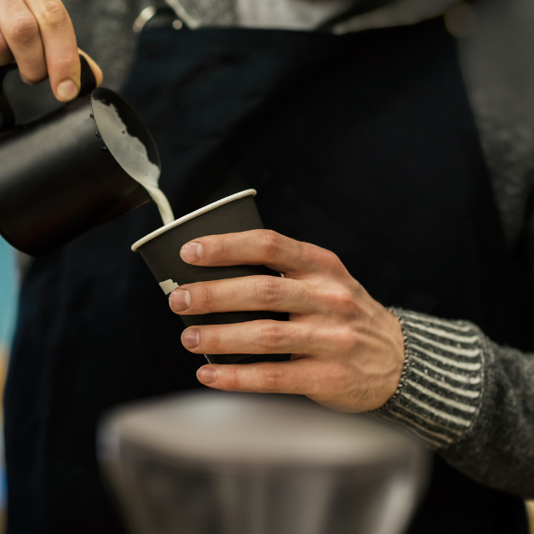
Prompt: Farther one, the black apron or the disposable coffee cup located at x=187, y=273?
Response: the black apron

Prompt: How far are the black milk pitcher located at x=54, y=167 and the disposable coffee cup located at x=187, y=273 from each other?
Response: 109 millimeters

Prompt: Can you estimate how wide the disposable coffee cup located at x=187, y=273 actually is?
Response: 76 millimeters

